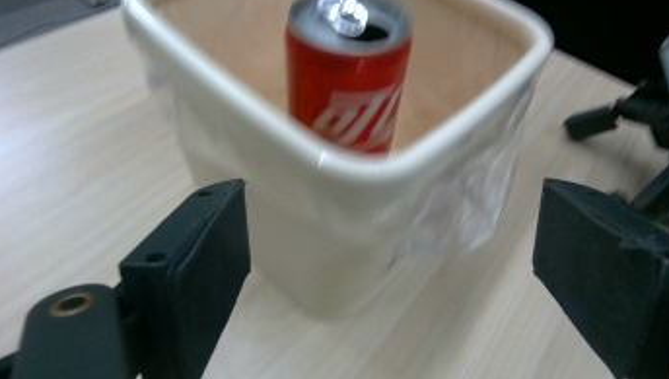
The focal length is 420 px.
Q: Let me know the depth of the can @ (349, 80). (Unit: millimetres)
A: Looks like 178 millimetres.
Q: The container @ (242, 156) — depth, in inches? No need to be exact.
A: It's roughly 7 inches from the lens.
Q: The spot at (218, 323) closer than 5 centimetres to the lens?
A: no
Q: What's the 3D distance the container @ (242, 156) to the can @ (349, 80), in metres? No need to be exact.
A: It's about 0.05 metres.
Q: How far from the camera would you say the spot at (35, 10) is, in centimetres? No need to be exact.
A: Looks like 155 centimetres.
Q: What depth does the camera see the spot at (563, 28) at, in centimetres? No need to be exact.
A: Estimated at 94 centimetres.
